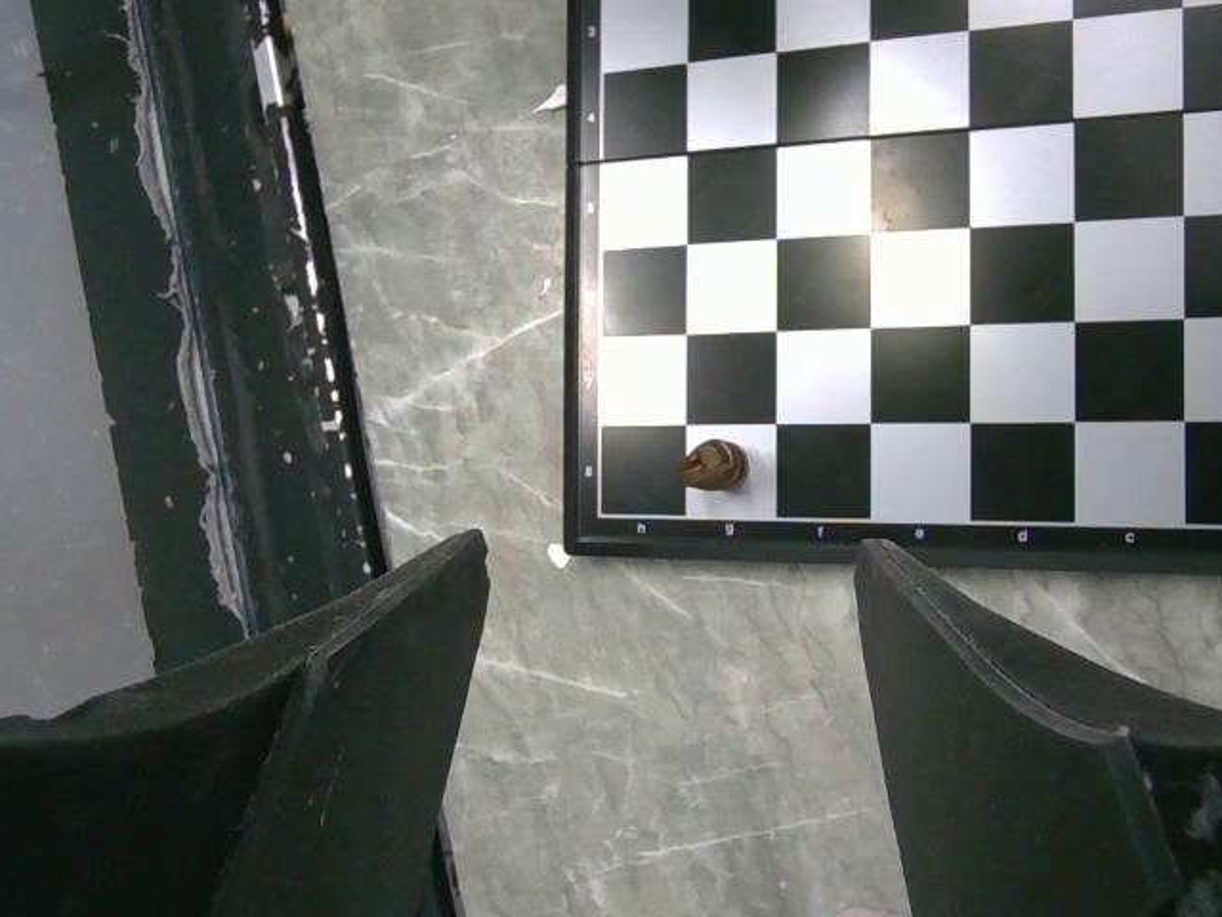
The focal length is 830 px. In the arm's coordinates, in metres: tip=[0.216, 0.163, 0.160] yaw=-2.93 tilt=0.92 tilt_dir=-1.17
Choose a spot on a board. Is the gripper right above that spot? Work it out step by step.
Board: pixel (1024, 256)
Going straight down, the gripper lands at: (780, 519)
Gap right in the image ≈ 0.079 m
Gap up in the image ≈ 0.085 m
Image right, in the arm's axes = (cos(yaw), sin(yaw)) = (cos(-2.93), sin(-2.93)) = (-0.978, -0.210)
Image up, in the arm's axes = (-sin(yaw), cos(yaw)) = (0.210, -0.978)
Move = gap right · image right + gap up · image up = 0.079 · (-0.978, -0.210) + 0.085 · (0.210, -0.978) = (-0.059, -0.100) m
Goal = tip + move = (0.216, 0.163) + (-0.059, -0.100) = (0.157, 0.063) m
Distance to move = √((-0.059)² + (-0.100)²) = 0.116 m
Lined up (within 0.02 m)? 0.116 ≥ 0.02, so no
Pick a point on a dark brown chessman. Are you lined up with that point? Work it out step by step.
Dark brown chessman: pixel (715, 467)
Going straight down, the gripper lands at: (780, 519)
Gap right in the image ≈ -0.016 m
Gap up in the image ≈ 0.018 m
Image right, in the arm's axes = (cos(yaw), sin(yaw)) = (cos(-2.93), sin(-2.93)) = (-0.978, -0.210)
Image up, in the arm's axes = (-sin(yaw), cos(yaw)) = (0.210, -0.978)
Move = gap right · image right + gap up · image up = -0.016 · (-0.978, -0.210) + 0.018 · (0.210, -0.978) = (0.019, -0.014) m
Goal = tip + move = (0.216, 0.163) + (0.019, -0.014) = (0.235, 0.149) m
Distance to move = √(0.019² + (-0.014)²) = 0.024 m
Lined up (within 0.02 m)? 0.024 ≥ 0.02, so no
